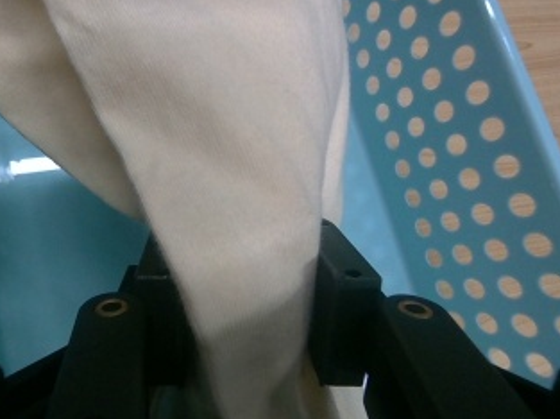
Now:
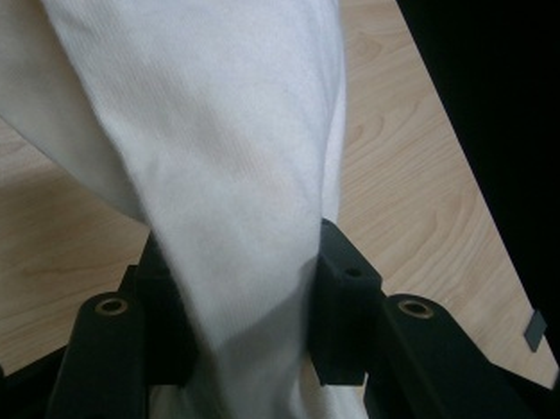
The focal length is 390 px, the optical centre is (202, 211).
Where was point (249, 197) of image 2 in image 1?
moved
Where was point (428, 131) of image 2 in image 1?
out of view
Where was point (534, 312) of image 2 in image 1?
out of view
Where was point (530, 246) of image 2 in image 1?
out of view
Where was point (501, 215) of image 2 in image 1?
out of view
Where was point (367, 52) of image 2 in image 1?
out of view
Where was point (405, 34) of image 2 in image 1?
out of view
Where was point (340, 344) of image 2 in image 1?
on the gripper
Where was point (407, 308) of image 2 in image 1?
on the gripper
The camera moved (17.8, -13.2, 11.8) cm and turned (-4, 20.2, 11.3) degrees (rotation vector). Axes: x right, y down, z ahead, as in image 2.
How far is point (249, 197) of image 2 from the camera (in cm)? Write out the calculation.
In image 1: it moved, so can't triangulate
Estimated depth: about 6.1 cm
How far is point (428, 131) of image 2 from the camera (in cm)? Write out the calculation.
In image 1: out of view, so can't triangulate
Estimated depth: about 36.7 cm
